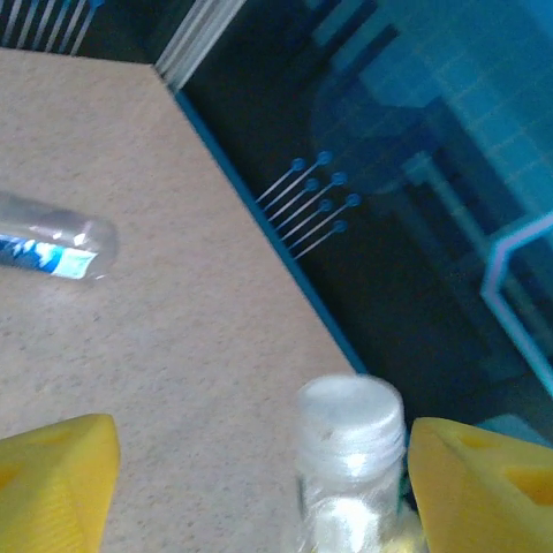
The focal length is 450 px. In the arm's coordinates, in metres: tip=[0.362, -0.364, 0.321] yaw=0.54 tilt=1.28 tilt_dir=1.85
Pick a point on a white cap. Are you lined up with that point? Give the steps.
White cap: at (350, 421)
Where the gripper would land if lowered vertically: left of the image
Gap right in the image ≈ 0.061 m
Gap up in the image ≈ 0.028 m
Image right, in the arm's axes = (cos(yaw), sin(yaw)) = (cos(0.54), sin(0.54)) = (0.858, 0.514)
Image up, in the arm's axes = (-sin(yaw), cos(yaw)) = (-0.514, 0.858)
Move = gap right · image right + gap up · image up = 0.061 · (0.858, 0.514) + 0.028 · (-0.514, 0.858) = (0.038, 0.055) m
Goal = tip + move = (0.362, -0.364) + (0.038, 0.055) = (0.400, -0.309) m
Distance to move = √(0.038² + 0.055²) = 0.067 m
Lined up (within 0.02 m)? 0.067 ≥ 0.02, so no
